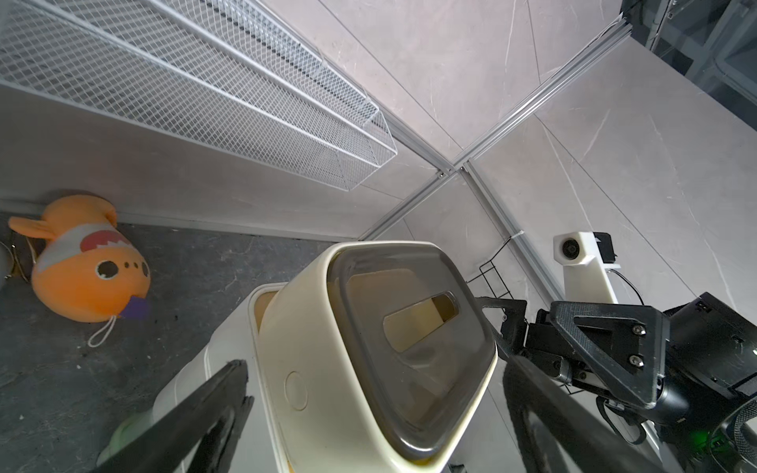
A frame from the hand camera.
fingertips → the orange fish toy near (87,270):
43 cm
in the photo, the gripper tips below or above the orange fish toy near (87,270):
below
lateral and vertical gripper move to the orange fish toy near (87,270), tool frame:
left 36 cm, then down 11 cm
